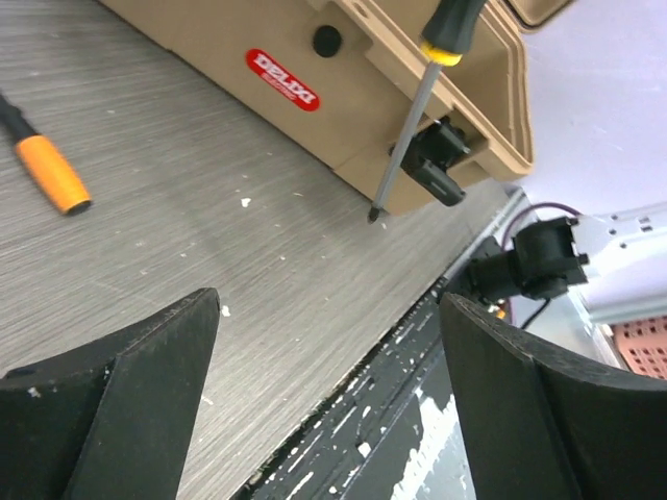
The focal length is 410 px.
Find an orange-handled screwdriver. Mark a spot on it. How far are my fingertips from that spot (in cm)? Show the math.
Where the fingertips would meet: pixel (327, 298), depth ≈ 14.9 cm
Orange-handled screwdriver: pixel (47, 166), depth ≈ 26.8 cm
Forward = object depth − fingertip depth = 26.8 − 14.9 = 11.9 cm
Right of the fingertips ≈ -18.8 cm
Down from the fingertips ≈ -7.4 cm
Distance = √(forward² + right² + down²) = √(11.9² + (-18.8)² + (-7.4)²) = 23.4 cm
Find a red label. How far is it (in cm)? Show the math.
Location: (257, 59)
Edges: (247, 52), (317, 108)
Size in the image = √((317 − 247)² + (108 − 52)²) = 90 px
Real size ≈ 7.7 cm
Depth = focal length × real size ÷ size in the image = 410 × 7.7 ÷ 90 = 35.1 cm
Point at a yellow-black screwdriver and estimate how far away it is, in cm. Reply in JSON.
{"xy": [448, 33], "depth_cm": 15.5}
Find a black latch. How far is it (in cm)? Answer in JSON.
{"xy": [434, 150], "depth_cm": 35.6}
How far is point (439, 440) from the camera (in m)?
0.437
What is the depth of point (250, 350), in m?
0.339
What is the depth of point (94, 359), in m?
0.081
